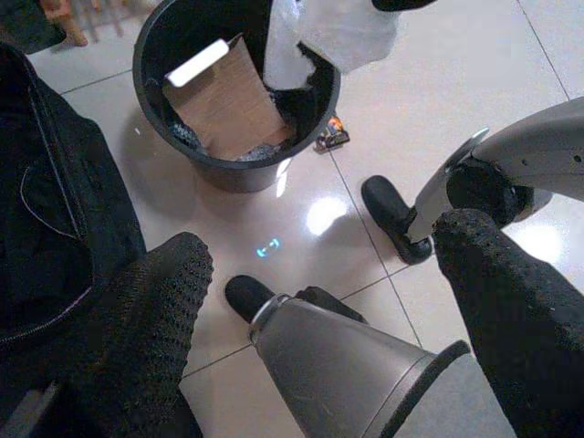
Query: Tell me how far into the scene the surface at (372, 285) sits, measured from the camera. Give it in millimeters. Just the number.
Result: 668
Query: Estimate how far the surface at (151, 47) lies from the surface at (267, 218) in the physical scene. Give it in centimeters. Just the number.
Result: 32.4
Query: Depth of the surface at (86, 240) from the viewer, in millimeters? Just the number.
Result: 388
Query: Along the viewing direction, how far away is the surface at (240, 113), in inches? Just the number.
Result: 22.3
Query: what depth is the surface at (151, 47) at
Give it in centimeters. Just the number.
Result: 45.2
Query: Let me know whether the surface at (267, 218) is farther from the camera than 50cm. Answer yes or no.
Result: yes
